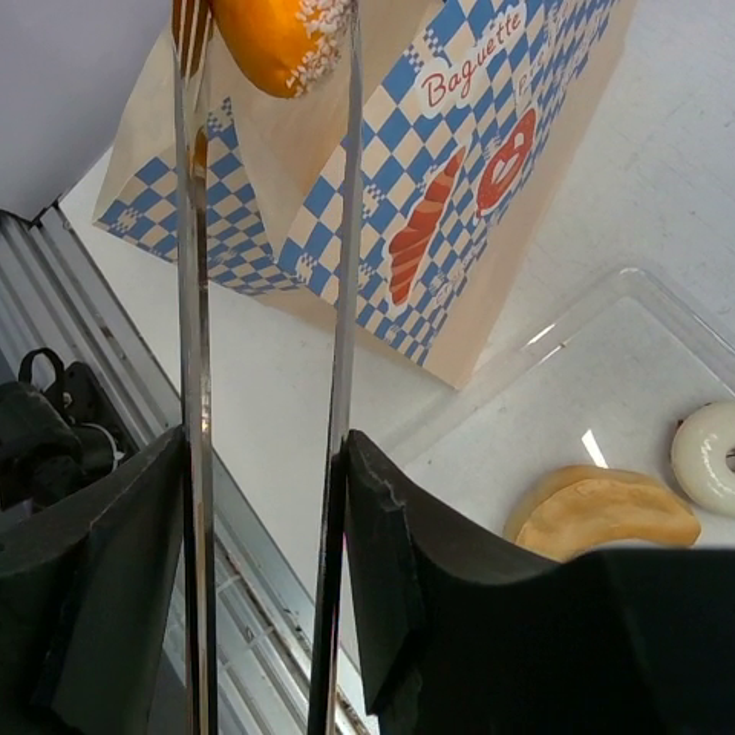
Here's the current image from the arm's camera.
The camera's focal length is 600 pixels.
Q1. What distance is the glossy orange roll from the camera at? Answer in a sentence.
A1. I'd estimate 14.8 centimeters.

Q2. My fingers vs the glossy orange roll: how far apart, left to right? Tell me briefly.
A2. 0.2 centimeters right, approximately.

